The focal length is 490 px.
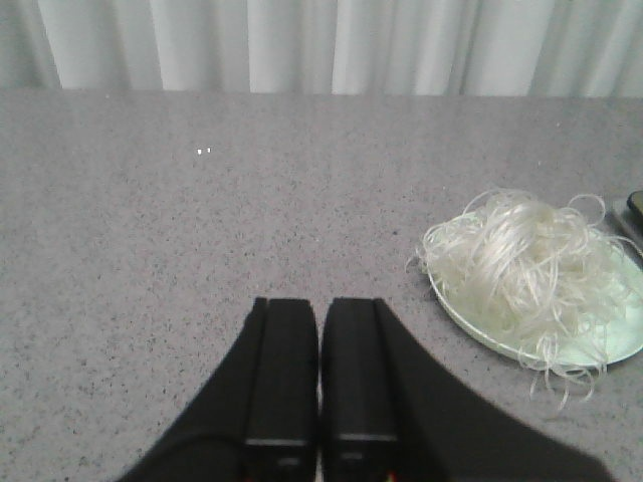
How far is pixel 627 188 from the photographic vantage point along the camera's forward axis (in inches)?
22.05

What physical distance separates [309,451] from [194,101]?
0.714 meters

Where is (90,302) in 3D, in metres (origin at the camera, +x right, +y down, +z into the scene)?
(-0.193, 0.070, 0.414)

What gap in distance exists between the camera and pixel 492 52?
2.424 ft

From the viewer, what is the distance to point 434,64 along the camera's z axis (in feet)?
2.407

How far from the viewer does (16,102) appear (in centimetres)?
71.4

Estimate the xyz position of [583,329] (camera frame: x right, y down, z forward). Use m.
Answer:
(0.191, 0.081, 0.364)

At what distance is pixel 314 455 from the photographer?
2.89 inches

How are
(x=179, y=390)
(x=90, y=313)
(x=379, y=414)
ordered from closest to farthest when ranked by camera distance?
1. (x=379, y=414)
2. (x=179, y=390)
3. (x=90, y=313)

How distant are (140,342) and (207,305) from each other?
5.9cm

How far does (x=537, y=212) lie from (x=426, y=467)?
36.0 centimetres

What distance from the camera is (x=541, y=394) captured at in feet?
1.158

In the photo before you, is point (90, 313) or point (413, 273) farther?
point (413, 273)

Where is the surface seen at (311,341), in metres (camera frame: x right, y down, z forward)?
(-0.002, 0.025, 0.098)

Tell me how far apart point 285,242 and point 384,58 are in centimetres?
39.6

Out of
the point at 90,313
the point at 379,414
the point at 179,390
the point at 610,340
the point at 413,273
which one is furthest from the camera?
the point at 413,273

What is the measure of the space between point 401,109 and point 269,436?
27.00 inches

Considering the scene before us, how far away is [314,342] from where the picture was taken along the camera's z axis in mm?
100

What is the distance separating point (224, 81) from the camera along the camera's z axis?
768 millimetres

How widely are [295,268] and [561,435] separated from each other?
240 mm

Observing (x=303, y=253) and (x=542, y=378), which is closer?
(x=542, y=378)

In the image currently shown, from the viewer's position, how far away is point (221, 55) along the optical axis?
744 millimetres

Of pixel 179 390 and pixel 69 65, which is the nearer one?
pixel 179 390
